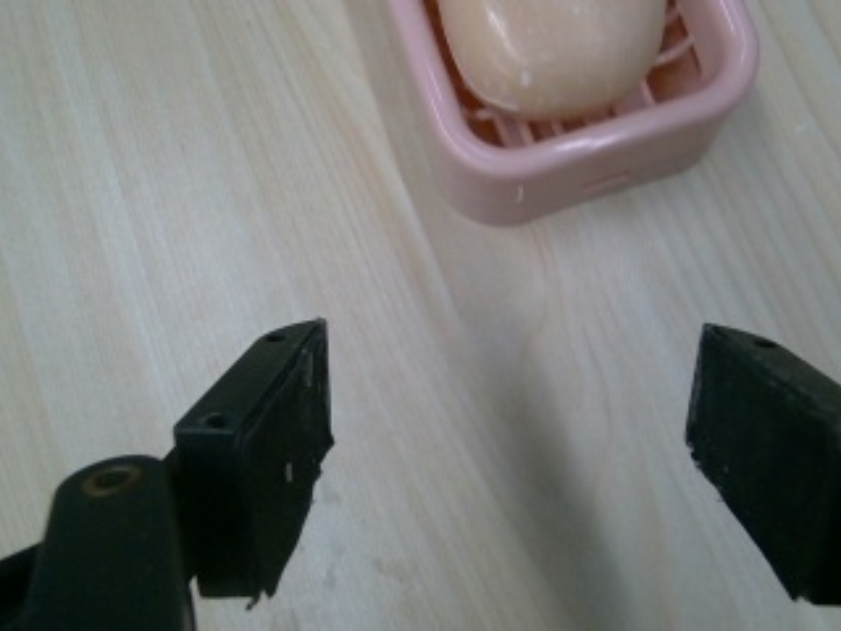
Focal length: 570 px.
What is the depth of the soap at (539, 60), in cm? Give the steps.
Real size ≈ 4.9 cm
Edges: (453, 60), (655, 60)
Size in pixels = 655 - 453 = 202 px
Distance from the camera = focal length * real size / size in pixels = 570 * 4.9 / 202 = 13.8 cm
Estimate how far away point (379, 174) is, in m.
0.175
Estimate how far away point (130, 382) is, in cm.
16.8
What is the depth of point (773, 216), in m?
0.167
